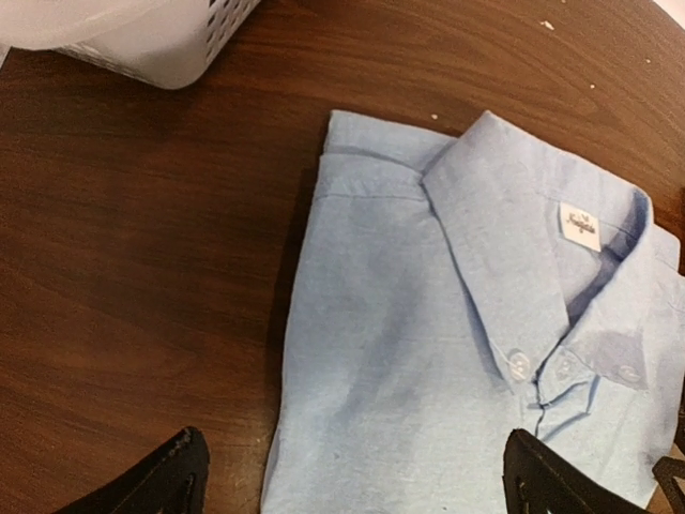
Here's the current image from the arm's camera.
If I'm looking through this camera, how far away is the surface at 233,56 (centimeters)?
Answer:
Roughly 15.6 cm
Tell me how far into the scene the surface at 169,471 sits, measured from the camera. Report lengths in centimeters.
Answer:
Roughly 7.2 cm
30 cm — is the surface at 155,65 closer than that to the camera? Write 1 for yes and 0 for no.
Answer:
1
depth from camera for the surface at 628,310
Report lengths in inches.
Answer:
Roughly 6.0 in
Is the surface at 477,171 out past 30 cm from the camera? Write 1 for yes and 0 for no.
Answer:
0
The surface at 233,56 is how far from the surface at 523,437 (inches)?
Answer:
Roughly 7.9 in
